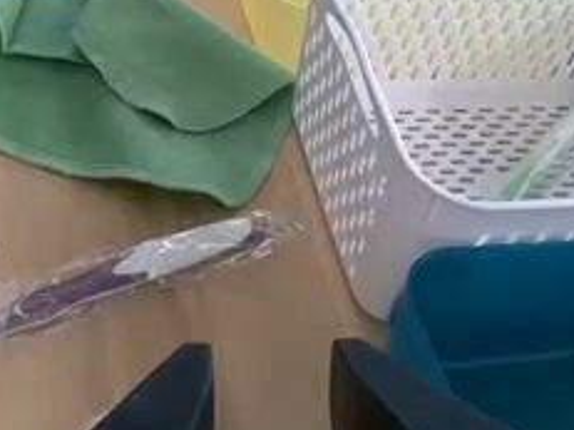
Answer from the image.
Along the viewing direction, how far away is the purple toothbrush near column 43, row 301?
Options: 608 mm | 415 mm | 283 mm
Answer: 283 mm
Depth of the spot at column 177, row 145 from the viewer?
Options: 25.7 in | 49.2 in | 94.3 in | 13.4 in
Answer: 13.4 in
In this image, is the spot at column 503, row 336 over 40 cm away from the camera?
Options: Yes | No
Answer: No
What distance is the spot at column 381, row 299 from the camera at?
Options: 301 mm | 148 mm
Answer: 301 mm
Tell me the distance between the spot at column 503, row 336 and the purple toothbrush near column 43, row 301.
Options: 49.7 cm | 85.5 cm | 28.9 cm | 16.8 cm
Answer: 16.8 cm
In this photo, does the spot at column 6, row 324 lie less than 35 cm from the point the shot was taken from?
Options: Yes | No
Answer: Yes
